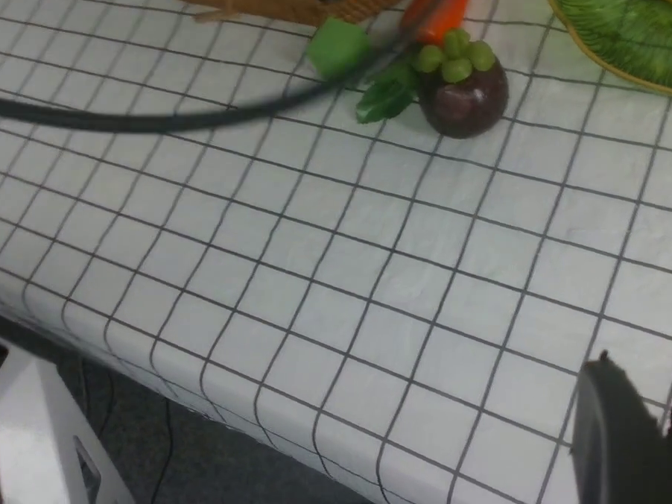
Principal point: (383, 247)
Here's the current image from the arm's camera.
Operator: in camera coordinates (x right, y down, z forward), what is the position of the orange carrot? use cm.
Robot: [5.3, -17.9, 51.2]
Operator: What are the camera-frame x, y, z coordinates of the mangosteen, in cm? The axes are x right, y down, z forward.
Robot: [5.2, -10.9, 44.5]
